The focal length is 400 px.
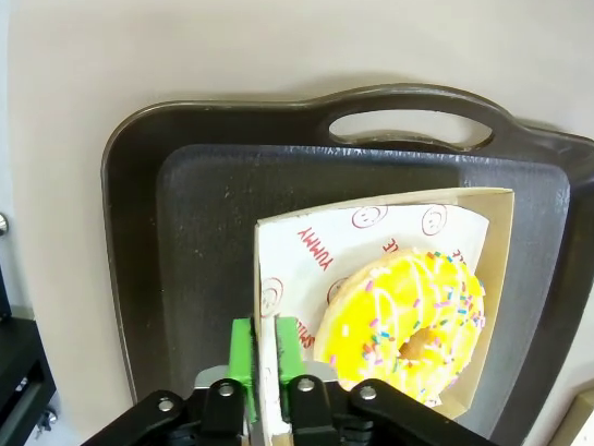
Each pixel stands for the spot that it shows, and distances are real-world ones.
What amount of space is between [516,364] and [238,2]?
0.298m

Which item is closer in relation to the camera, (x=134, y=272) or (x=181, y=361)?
(x=134, y=272)

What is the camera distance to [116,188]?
6.40 inches

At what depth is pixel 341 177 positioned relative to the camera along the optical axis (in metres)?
0.196

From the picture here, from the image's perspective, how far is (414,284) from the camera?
17.0 centimetres

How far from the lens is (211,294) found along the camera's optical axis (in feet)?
0.676

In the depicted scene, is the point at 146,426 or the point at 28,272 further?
the point at 28,272

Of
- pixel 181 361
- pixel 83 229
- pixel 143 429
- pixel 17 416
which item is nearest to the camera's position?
pixel 143 429

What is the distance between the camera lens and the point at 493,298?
0.199 meters

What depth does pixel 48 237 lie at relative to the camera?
190 mm

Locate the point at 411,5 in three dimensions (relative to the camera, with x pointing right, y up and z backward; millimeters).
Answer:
(60, 110, -176)

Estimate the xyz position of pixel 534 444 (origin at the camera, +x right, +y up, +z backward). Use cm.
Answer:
(24.1, -22.0, -30.0)

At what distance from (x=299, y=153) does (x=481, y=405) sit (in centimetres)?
23.5

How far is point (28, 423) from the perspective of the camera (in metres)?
0.861

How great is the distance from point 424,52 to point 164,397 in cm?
19.0

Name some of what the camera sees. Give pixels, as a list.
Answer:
- donut box (304, 241)

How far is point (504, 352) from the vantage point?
0.246 m

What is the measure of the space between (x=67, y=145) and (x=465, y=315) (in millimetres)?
223
